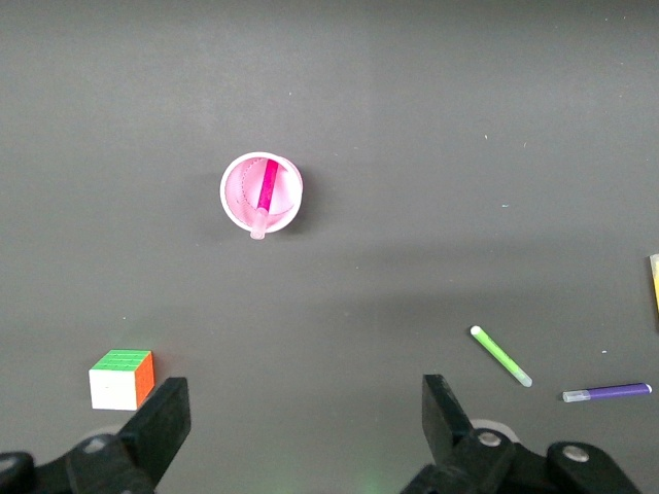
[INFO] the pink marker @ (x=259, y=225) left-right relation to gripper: left
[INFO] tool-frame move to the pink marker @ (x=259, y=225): left by 0.071 m, up by 0.066 m, forward by 0.288 m
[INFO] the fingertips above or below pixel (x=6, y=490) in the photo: above
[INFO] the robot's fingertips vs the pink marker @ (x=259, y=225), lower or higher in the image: lower
